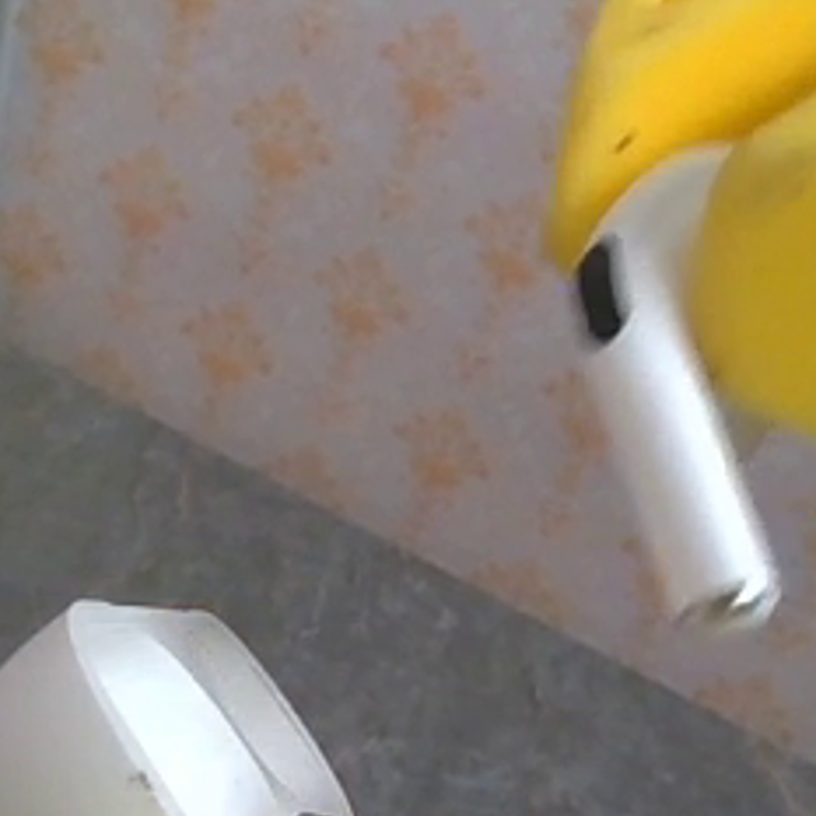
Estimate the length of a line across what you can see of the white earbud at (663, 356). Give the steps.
Actual size ≈ 2.8 cm
Endpoints: (640, 186), (702, 626)
Size in the image = √((702 - 640)² + (626 - 186)²) = 444 px
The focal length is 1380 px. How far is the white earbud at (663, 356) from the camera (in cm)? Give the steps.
Distance = focal length × actual size / size in the image = 1380 × 2.8 / 444 = 8.7 cm
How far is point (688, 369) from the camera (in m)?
0.081
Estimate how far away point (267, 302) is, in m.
0.770
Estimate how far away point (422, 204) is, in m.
0.714
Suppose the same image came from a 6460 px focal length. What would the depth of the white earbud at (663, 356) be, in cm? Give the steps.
Distance = focal length × actual size / size in the image = 6460 × 2.8 / 444 = 40.7 cm
